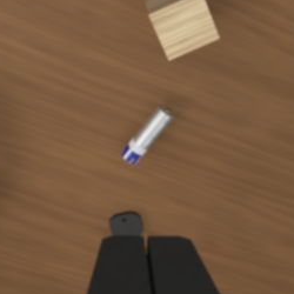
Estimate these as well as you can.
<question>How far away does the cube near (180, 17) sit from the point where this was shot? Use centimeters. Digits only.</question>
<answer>40.6</answer>
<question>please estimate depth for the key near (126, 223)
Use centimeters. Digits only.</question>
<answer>53.7</answer>
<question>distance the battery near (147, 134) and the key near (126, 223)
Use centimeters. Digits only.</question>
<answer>9.7</answer>
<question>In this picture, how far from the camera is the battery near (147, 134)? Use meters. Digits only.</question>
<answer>0.478</answer>
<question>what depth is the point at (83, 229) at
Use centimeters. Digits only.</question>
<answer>54.2</answer>
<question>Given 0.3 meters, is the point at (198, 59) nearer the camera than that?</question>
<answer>nope</answer>
